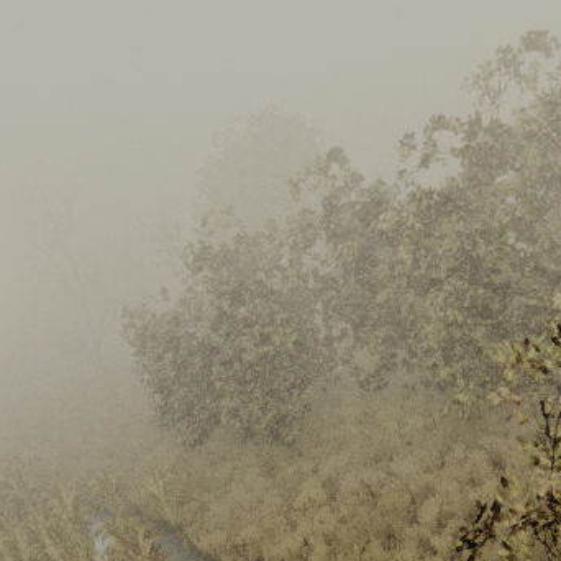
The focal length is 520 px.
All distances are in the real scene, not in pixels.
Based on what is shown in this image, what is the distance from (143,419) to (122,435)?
127cm

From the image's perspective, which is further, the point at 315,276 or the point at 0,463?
the point at 0,463

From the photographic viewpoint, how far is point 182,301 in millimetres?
22227

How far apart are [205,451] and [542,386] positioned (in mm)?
9856

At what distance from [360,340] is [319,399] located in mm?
2164

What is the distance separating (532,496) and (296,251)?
8935 mm

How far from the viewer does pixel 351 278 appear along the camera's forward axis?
51.0 ft

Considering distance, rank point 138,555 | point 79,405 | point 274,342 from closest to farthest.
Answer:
point 138,555, point 274,342, point 79,405

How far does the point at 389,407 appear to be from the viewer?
44.2ft

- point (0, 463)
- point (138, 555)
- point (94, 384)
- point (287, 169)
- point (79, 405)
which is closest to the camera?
point (138, 555)

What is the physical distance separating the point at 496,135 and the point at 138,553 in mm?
11143

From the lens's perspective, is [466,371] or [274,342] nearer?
[466,371]

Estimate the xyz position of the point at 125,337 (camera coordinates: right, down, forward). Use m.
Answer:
(-6.42, 2.27, 22.20)

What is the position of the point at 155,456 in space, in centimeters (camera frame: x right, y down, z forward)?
(-396, 550, 1728)

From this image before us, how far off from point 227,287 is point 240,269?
11.1 ft

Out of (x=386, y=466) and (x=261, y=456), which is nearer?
(x=386, y=466)

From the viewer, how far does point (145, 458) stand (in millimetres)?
17513

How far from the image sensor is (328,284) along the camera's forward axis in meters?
15.9

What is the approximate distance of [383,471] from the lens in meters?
11.9

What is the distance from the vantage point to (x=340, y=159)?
15443 millimetres

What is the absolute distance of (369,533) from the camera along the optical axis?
9.77 m

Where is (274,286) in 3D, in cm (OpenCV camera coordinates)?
(-18, 14, 1685)
